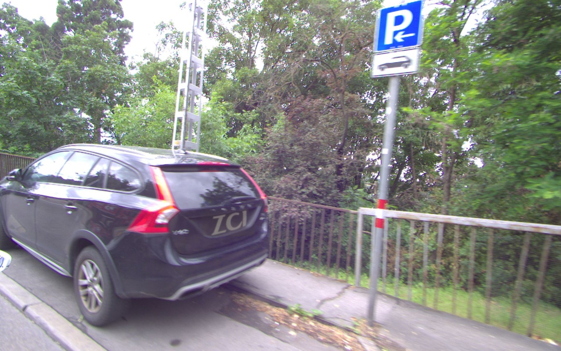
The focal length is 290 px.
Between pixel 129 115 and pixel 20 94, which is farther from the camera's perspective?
pixel 20 94

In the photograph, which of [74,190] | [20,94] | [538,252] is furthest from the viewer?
[20,94]

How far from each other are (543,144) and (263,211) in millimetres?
4742

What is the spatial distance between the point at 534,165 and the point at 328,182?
12.6ft

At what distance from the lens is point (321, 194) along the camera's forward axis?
7.23 meters

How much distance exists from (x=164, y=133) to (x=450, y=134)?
843 cm

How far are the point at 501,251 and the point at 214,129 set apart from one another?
7626mm

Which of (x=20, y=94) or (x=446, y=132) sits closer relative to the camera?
(x=446, y=132)

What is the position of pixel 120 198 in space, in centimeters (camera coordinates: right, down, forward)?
(-137, 12, 245)

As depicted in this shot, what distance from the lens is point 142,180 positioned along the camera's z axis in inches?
95.0

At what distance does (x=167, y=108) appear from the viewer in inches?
385

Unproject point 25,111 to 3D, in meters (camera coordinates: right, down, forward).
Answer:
(-11.49, -3.10, 12.91)

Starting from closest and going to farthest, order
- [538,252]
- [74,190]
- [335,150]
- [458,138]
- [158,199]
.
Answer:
[158,199] → [74,190] → [458,138] → [538,252] → [335,150]

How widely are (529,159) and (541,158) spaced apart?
23 cm

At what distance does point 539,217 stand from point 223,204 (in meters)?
6.92

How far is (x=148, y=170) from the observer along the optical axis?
7.97ft

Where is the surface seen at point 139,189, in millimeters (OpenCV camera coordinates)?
(-1182, 48, 2389)

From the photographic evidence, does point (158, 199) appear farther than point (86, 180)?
No

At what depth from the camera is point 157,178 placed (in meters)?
2.40

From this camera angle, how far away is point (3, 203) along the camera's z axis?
365 centimetres

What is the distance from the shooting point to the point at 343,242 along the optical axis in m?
6.78

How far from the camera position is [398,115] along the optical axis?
2.76 metres

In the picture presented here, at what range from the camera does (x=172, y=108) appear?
952 cm
